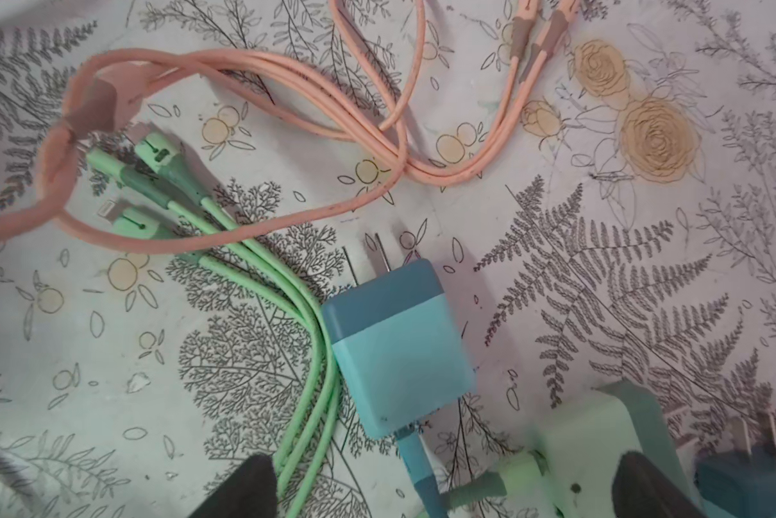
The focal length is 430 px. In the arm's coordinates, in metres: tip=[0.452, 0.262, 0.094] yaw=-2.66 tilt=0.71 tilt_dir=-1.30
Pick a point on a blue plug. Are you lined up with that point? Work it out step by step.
Blue plug: pixel (398, 346)
Going straight down, the gripper lands at: (410, 432)
Offset right in the picture: about -0.005 m
Offset up in the picture: about 0.026 m
Picture right, in the arm's axes = (cos(yaw), sin(yaw)) = (cos(-2.66), sin(-2.66)) = (-0.886, -0.463)
Picture up, in the arm's axes = (-sin(yaw), cos(yaw)) = (0.463, -0.886)
Move = offset right * picture right + offset up * picture up = -0.005 * (-0.886, -0.463) + 0.026 * (0.463, -0.886) = (0.016, -0.021) m
Goal = tip + move = (0.452, 0.262) + (0.016, -0.021) = (0.468, 0.241) m
Distance to move = sqrt(0.016^2 + (-0.021)^2) = 0.026 m
Lined up (within 0.02 m)? 0.026 >= 0.02, so no
